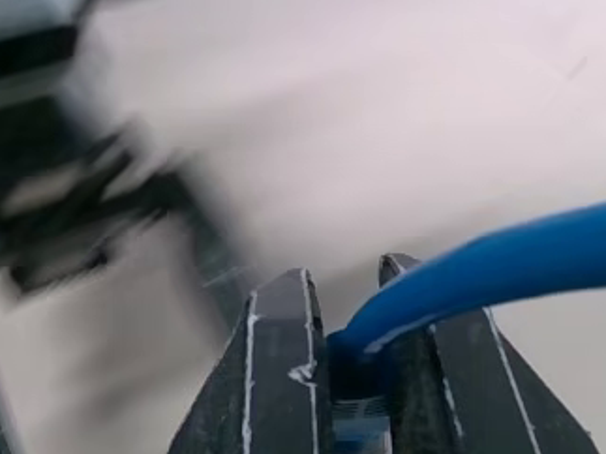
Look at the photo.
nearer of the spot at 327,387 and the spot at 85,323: The spot at 327,387.
